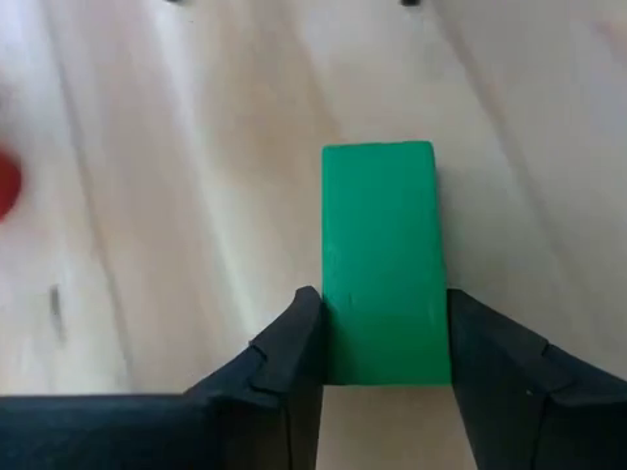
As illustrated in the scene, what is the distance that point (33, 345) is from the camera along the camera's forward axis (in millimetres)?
122

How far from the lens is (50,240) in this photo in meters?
0.130

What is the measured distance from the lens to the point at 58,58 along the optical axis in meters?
0.146

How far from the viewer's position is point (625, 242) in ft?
0.354

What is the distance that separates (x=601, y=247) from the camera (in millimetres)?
108

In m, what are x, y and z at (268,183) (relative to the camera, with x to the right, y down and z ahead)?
(-0.013, -0.015, 0.125)

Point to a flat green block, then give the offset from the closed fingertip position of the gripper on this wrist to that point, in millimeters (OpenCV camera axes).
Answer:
(378,248), offset (-3, -17, -11)

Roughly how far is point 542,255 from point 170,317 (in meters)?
0.103

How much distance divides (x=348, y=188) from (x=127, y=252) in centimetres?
6.8

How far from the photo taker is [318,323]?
3.38 inches

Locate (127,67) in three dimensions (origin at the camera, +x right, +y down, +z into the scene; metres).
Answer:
(-0.060, -0.054, 0.142)

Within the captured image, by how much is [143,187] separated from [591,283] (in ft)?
0.425

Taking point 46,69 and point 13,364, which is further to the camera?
point 46,69

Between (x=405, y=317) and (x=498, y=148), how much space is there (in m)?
0.061

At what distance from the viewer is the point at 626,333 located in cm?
10.2

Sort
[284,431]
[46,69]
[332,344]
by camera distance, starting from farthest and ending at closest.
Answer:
1. [46,69]
2. [332,344]
3. [284,431]

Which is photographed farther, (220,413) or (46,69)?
(46,69)

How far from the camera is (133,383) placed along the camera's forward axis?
116mm
